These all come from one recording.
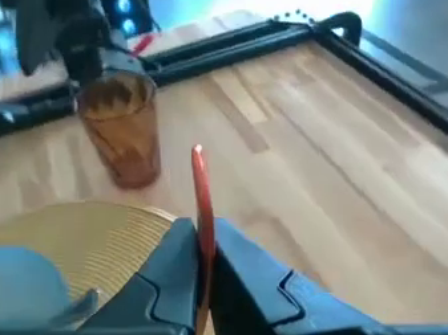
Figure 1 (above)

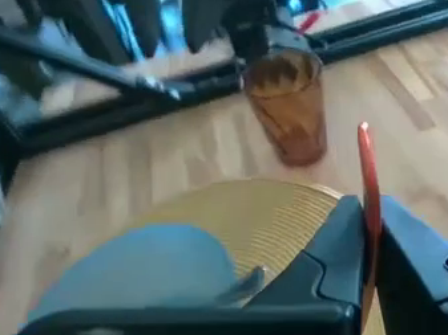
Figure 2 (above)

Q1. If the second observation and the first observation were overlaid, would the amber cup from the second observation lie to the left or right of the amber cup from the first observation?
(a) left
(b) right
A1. (b) right

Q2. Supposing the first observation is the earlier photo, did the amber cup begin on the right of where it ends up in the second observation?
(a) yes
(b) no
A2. (b) no

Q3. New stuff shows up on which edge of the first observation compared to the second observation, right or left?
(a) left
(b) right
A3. (b) right

